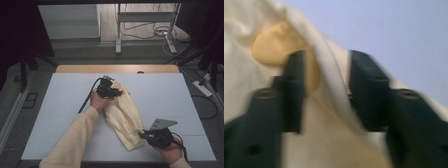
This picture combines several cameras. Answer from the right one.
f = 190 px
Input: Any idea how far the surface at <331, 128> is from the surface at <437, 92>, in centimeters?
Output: 12.7 cm or so.
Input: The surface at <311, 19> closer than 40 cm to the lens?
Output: yes
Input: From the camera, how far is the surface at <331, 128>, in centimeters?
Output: About 15.6 cm from the camera.
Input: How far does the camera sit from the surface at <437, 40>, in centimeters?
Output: About 25.0 cm.
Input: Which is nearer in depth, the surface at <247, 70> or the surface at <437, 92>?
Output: The surface at <247, 70> is closer to the camera.
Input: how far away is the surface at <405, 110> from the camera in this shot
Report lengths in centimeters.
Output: 7.4 cm from the camera.
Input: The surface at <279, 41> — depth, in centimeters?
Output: The camera is 14.7 cm from the surface at <279, 41>.
